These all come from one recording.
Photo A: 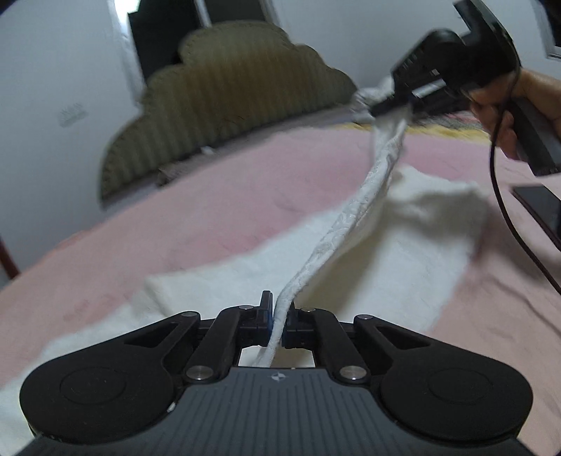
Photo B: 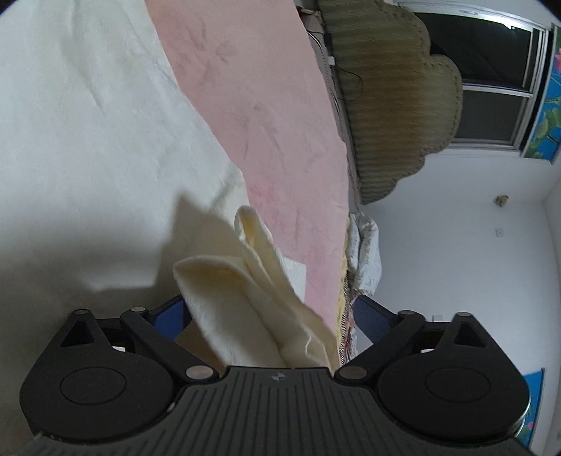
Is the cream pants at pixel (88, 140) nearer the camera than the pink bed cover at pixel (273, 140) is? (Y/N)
Y
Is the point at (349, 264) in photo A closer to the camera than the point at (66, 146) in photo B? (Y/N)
N
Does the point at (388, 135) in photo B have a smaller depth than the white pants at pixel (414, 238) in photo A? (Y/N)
N
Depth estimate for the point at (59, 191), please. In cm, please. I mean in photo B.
7.5 cm
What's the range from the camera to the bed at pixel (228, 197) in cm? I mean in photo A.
47.8 cm
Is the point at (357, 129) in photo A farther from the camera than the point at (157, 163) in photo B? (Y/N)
Y
